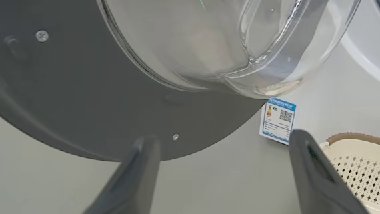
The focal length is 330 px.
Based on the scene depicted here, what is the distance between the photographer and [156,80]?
0.283 meters

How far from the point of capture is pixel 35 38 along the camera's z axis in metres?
0.204

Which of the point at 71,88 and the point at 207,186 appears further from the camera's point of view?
the point at 207,186

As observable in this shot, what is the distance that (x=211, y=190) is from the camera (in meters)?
0.639

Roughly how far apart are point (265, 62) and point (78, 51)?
0.147m

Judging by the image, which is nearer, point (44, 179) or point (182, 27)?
point (182, 27)

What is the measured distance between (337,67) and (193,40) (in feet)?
1.211

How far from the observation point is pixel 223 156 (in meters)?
0.704

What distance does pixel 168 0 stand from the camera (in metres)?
0.228

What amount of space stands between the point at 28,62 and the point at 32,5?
0.035 m

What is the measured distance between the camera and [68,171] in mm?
690

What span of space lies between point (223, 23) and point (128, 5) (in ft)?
0.229

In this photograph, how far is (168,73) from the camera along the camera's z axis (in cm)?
27.6

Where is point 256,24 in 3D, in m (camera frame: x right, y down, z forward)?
(0.053, -0.067, 0.259)

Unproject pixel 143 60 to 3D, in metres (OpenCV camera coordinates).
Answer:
(-0.037, -0.036, 0.261)

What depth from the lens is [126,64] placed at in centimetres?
25.8

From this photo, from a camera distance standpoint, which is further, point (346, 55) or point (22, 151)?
point (22, 151)

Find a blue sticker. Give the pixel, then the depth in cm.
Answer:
[278,119], 66.5 cm
